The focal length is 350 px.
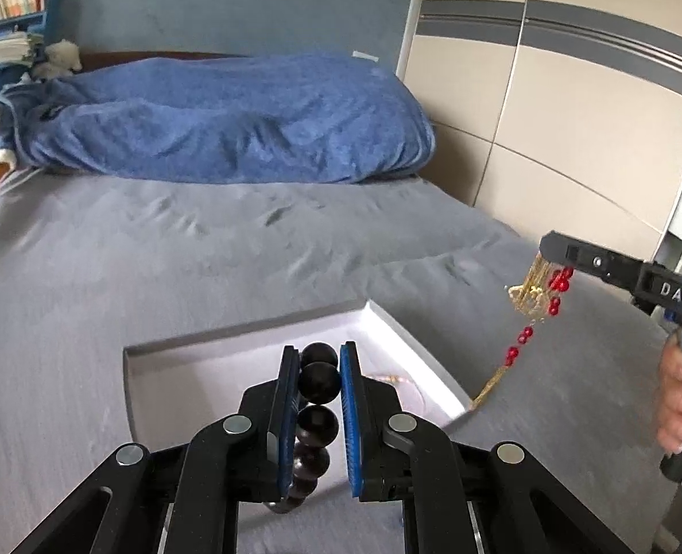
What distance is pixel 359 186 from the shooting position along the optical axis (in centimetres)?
101.0

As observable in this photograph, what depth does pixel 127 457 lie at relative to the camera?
0.062m

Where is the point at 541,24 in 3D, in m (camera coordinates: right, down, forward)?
(0.905, -1.099, 1.074)

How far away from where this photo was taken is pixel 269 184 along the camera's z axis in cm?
91.3

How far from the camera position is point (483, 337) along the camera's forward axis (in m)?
0.476

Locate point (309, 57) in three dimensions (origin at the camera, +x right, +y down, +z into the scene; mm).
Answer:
(-110, -829, 1148)

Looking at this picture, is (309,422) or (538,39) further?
(538,39)

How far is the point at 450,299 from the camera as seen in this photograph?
0.551 meters

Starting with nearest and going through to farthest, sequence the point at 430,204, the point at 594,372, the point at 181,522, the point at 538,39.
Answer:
the point at 181,522 → the point at 594,372 → the point at 430,204 → the point at 538,39

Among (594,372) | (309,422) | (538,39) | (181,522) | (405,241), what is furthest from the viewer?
(538,39)

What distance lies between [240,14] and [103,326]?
1.645 metres

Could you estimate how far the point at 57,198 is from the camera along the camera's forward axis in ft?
1.864

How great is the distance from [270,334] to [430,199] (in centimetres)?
79.4

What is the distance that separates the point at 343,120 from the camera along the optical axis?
1003 mm

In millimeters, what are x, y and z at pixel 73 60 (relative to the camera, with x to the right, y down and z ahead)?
(-1095, -898, 937)

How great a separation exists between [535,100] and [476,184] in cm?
52.3

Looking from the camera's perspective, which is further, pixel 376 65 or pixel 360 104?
pixel 376 65

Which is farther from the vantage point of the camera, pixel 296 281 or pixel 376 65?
pixel 376 65

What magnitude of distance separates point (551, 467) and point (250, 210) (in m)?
0.675

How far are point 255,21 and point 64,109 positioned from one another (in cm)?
111.8

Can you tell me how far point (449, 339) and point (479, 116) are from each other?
1457mm

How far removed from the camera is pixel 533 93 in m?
1.222

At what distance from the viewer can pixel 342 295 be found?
0.504 m
